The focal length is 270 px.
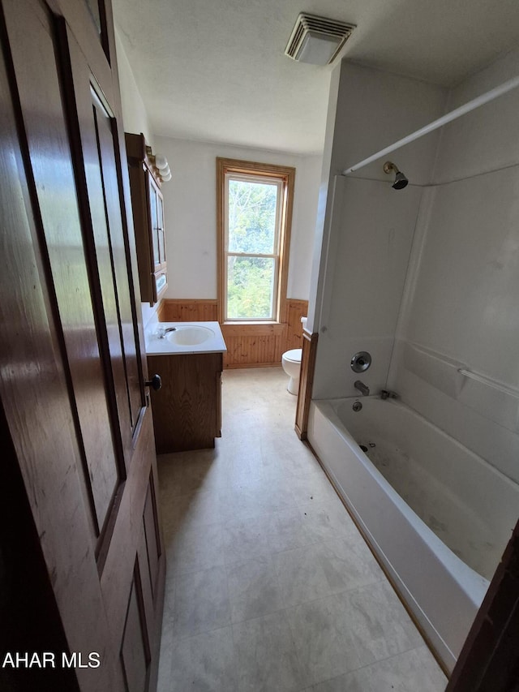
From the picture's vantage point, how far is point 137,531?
2.54 feet

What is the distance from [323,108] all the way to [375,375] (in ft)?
6.76

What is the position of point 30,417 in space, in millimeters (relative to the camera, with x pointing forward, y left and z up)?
(297, 248, -77)

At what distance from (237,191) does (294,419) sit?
2.55 m

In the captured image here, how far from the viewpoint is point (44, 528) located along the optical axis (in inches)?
12.0

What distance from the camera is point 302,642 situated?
1094 mm

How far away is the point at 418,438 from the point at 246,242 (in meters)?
2.63

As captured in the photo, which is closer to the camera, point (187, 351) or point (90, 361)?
point (90, 361)

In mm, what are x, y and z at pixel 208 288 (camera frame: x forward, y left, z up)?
(3266, 604, 687)

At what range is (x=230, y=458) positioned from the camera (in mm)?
2059

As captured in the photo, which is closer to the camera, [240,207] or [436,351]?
[436,351]

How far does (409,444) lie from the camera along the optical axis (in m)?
1.98

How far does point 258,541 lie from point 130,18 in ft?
8.88

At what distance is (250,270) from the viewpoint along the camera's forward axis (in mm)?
3373

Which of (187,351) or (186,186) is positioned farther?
(186,186)

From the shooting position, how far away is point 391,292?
6.57ft

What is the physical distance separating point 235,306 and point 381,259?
1922mm

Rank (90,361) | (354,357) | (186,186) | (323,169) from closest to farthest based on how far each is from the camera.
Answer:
1. (90,361)
2. (323,169)
3. (354,357)
4. (186,186)

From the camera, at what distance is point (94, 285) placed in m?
0.53

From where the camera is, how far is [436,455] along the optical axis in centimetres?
177

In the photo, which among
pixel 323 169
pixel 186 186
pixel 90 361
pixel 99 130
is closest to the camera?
pixel 90 361

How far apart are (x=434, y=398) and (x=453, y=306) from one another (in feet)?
2.06

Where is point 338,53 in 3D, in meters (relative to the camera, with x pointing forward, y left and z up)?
(1.49, -0.43, 1.58)
